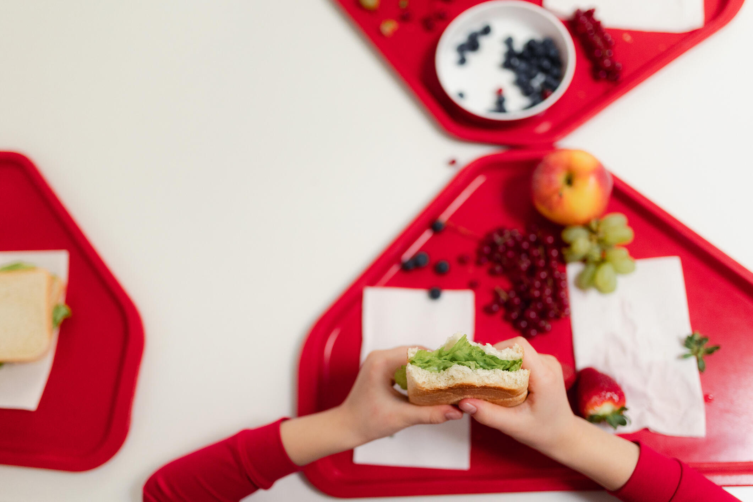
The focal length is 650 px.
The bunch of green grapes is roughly 0.069 m across.
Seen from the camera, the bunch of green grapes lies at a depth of 0.632 m.
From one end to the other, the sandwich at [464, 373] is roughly 0.099 m.
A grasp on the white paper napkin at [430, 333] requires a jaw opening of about 0.113 m.
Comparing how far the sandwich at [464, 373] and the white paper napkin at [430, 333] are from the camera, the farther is the white paper napkin.
